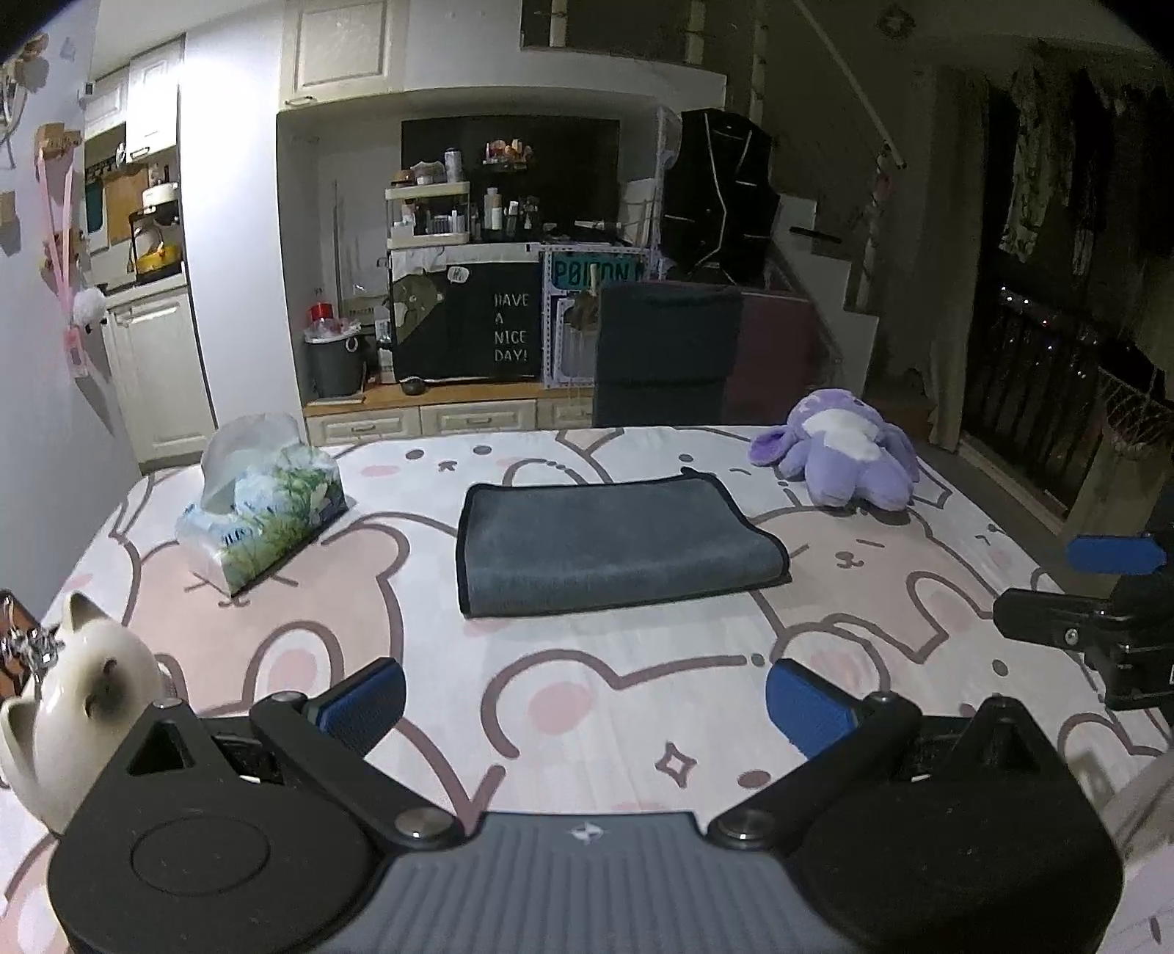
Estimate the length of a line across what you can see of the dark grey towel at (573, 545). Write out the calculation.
True span ≈ 30.8 cm
Opposite edges: (455, 554), (766, 531)
Span in the image = √((766 - 455)² + (554 - 531)²) = 312 px
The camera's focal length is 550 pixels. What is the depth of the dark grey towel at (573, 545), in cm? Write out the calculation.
Distance from the camera = focal length × true span / span in the image = 550 × 30.8 / 312 = 54.3 cm
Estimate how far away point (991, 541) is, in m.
0.583
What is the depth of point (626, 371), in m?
1.337
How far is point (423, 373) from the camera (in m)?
2.170
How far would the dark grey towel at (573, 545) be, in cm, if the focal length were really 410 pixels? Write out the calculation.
Distance from the camera = focal length × true span / span in the image = 410 × 30.8 / 312 = 40.5 cm
